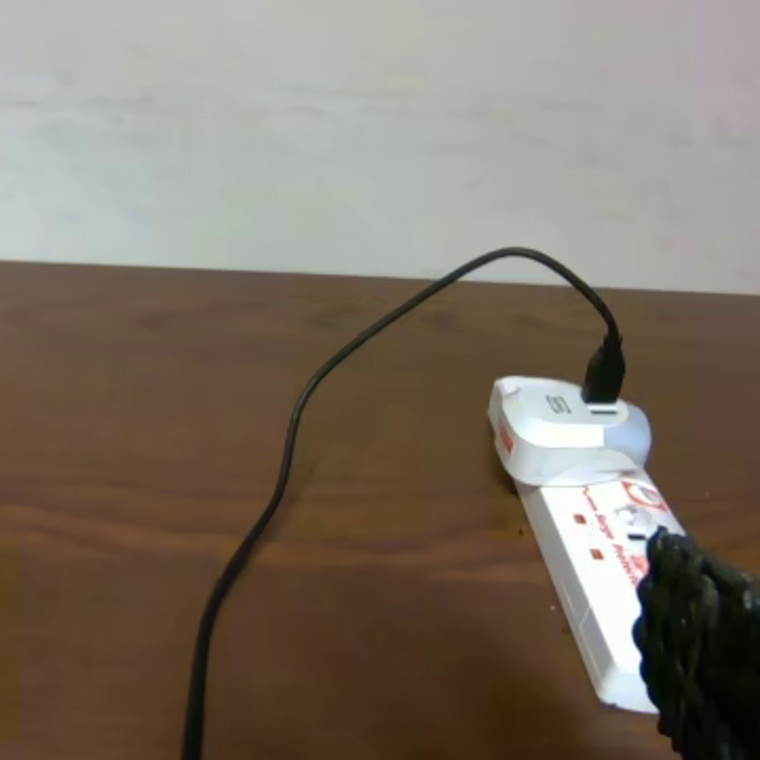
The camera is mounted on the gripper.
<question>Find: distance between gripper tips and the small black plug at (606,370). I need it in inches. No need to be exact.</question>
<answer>roughly 11 in</answer>
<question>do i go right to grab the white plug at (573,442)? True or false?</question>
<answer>true</answer>
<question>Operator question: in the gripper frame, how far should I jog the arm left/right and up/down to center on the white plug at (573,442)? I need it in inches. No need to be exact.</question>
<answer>5 in to the right, 4 in down</answer>
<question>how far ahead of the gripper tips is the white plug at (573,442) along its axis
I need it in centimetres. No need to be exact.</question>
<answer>roughly 21 cm</answer>
